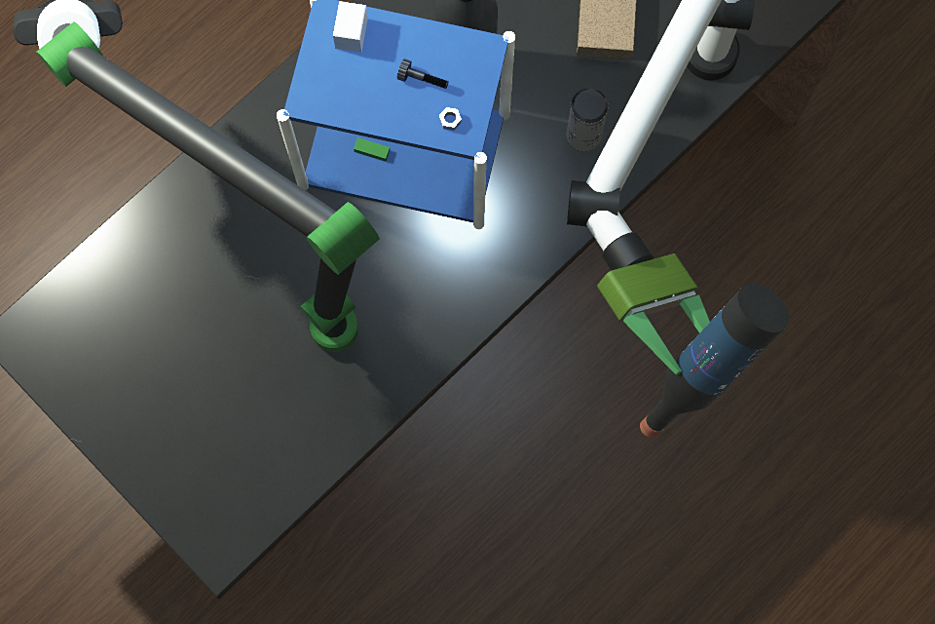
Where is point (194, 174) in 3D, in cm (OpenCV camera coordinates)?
(-41.0, -20.7, 263.5)

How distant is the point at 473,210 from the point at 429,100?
0.25 meters

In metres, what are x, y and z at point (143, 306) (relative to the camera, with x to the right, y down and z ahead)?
(-0.477, -0.008, 2.587)

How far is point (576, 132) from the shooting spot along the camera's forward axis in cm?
257.2

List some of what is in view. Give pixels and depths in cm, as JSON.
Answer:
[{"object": "block", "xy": [350, 26], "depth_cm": 231.5}, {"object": "bolt", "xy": [418, 75], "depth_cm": 232.7}]

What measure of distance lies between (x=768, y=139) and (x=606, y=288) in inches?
41.94

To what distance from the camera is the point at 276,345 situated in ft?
8.44

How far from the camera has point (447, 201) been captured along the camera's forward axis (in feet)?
8.56

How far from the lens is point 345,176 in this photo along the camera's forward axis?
2.62 meters

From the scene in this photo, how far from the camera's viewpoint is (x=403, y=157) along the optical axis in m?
2.63

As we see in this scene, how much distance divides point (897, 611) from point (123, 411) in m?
1.44

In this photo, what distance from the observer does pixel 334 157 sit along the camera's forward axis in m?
2.63

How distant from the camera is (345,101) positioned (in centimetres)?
233.9

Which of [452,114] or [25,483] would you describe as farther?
[25,483]

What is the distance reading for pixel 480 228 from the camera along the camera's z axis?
2612 mm

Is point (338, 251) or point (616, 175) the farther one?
point (616, 175)

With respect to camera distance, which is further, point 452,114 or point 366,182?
point 366,182

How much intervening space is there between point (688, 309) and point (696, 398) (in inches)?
5.39
